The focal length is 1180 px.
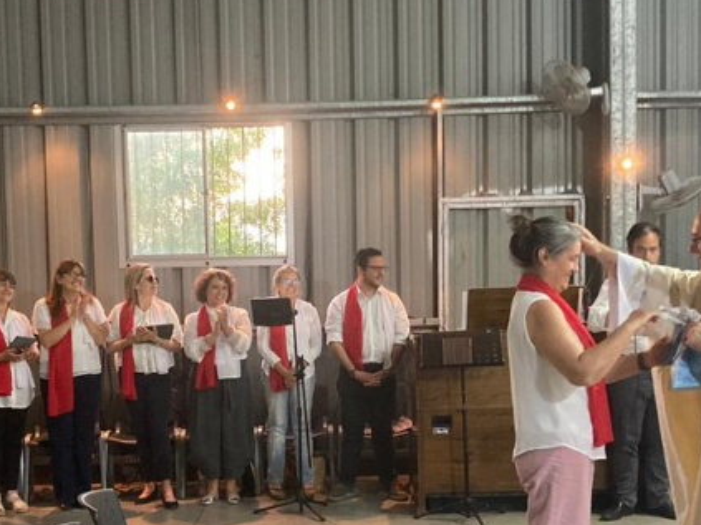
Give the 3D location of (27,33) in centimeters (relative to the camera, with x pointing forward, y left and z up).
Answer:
(937, 255, 180)

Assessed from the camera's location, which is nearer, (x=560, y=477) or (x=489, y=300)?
(x=560, y=477)

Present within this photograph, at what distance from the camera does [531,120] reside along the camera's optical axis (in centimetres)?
943

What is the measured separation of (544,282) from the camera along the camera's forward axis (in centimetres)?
407

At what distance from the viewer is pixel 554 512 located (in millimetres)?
4032

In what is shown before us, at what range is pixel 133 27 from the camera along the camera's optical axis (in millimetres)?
9390

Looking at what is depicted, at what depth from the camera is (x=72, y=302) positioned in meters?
7.99

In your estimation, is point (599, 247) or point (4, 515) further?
point (4, 515)

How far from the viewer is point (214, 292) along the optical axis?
8.06m

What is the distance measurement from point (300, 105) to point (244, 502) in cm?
319

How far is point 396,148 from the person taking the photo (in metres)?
9.40

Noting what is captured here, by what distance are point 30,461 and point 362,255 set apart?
9.39 ft

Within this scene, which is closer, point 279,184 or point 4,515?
point 4,515

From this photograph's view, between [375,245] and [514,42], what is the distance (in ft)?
6.38

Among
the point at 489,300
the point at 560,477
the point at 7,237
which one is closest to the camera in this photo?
the point at 560,477

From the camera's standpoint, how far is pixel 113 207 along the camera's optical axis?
30.5ft

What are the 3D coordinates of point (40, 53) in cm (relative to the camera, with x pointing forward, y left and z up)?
(936, 245, 164)

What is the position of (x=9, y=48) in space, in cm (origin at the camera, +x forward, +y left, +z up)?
(935, 269, 168)

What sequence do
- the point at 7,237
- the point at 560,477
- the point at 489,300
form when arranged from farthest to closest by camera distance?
1. the point at 7,237
2. the point at 489,300
3. the point at 560,477

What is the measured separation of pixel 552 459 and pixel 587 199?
5.68 metres

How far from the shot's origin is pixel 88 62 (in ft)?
30.7

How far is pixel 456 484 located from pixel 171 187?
11.3ft

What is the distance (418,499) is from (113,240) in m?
3.35
